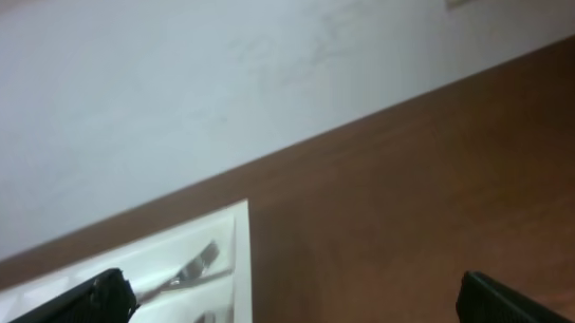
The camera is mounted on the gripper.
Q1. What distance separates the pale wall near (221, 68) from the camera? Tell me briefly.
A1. Its depth is about 55.8 cm.

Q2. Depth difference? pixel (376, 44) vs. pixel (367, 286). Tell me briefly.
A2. 22.1 cm farther.

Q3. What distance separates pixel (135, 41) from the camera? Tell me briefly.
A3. I'd estimate 52.4 cm.

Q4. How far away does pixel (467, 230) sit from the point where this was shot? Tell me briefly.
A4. Approximately 35.4 cm.

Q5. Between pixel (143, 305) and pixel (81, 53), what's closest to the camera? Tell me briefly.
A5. The closer one is pixel (143, 305).

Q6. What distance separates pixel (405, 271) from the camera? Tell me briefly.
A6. The depth is 34.3 cm.

